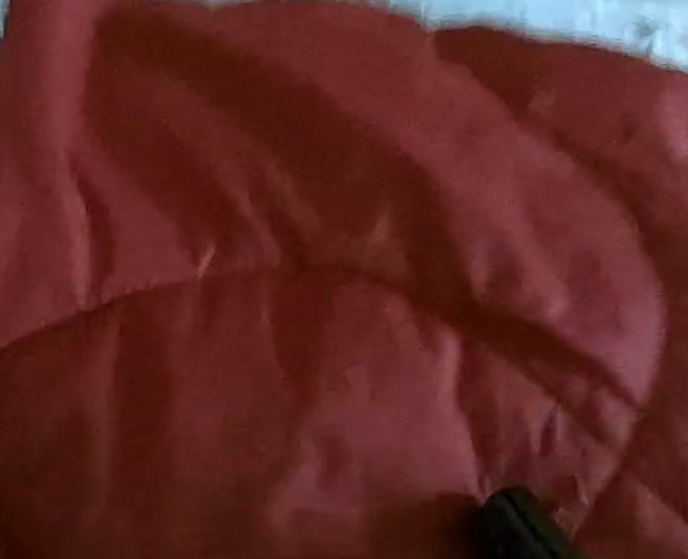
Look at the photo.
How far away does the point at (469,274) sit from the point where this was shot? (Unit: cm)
12.8 centimeters.
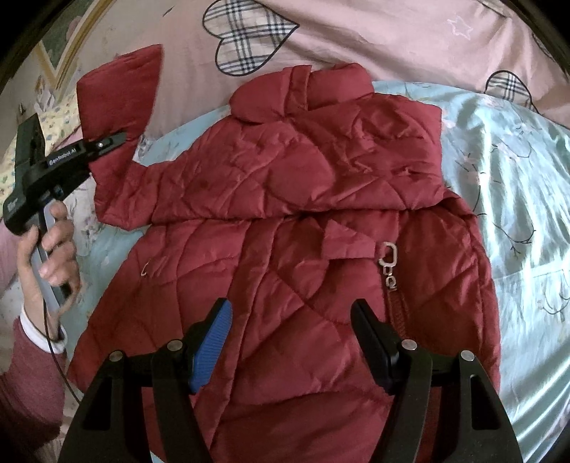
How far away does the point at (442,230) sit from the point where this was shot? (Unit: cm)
16.3 centimeters.
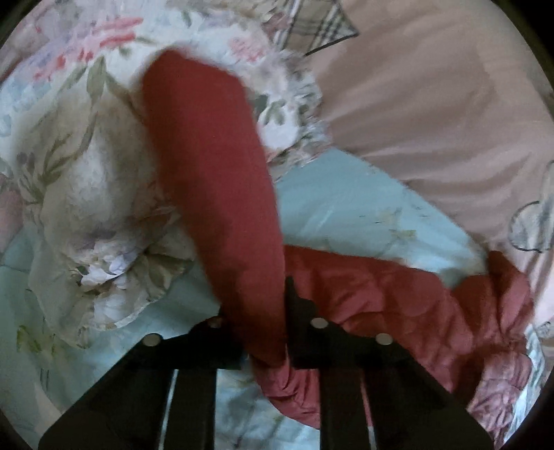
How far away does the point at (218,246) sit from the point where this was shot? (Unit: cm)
8.8 centimeters.
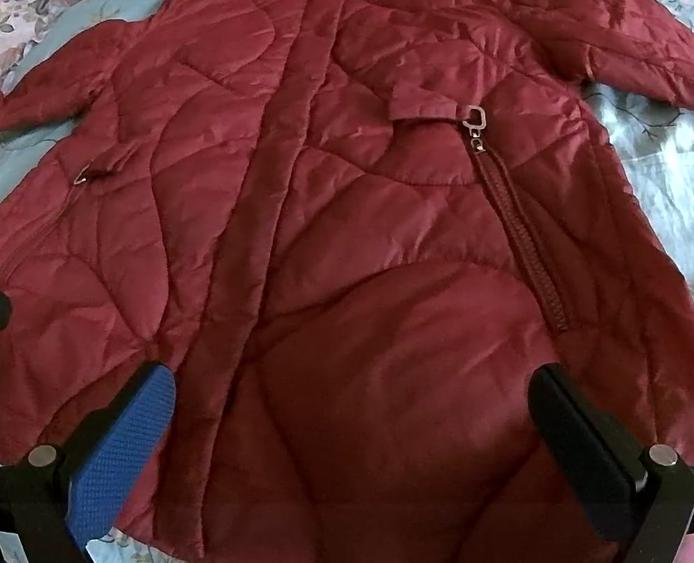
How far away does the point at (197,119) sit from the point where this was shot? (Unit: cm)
31.3 centimeters.
